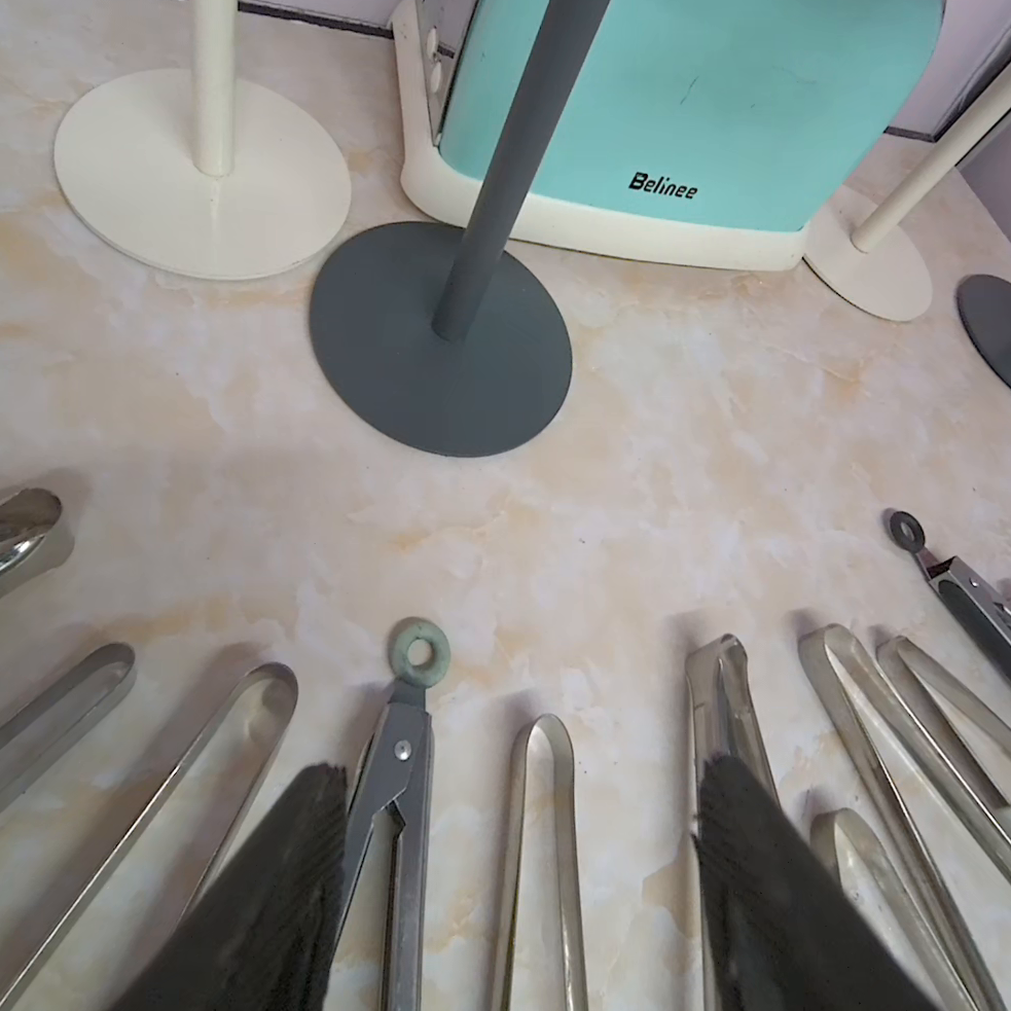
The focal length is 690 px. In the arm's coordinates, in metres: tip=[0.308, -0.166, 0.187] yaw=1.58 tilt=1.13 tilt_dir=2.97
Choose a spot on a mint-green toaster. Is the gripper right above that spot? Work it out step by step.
Mint-green toaster: pixel (771, 23)
Spot straight below the gripper: (336, 885)
Gap right in the picture ≈ 0.132 m
Gap up in the picture ≈ 0.310 m
Picture right, in the arm's axes = (cos(yaw), sin(yaw)) = (cos(1.58), sin(1.58)) = (-0.009, 1.000)
Picture up, in the arm's axes = (-sin(yaw), cos(yaw)) = (-1.000, -0.009)
Move = gap right · picture right + gap up · picture up = 0.132 · (-0.009, 1.000) + 0.310 · (-1.000, -0.009) = (-0.311, 0.129) m
Target = tip + move = (0.308, -0.166) + (-0.311, 0.129) = (-0.003, -0.037) m
Distance to move = √((-0.311)² + 0.129²) = 0.337 m
Lined up (within 0.02 m)? 0.337 ≥ 0.02, so no
